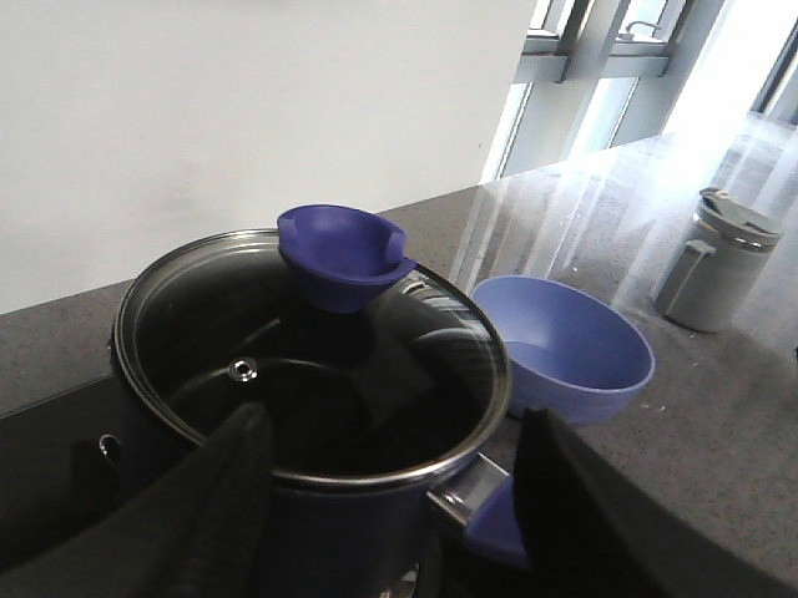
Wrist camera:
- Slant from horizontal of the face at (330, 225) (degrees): 33
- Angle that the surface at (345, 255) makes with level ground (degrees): 14
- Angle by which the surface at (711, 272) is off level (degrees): 86
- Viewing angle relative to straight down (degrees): 57
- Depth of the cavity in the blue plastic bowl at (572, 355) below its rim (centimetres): 6.0
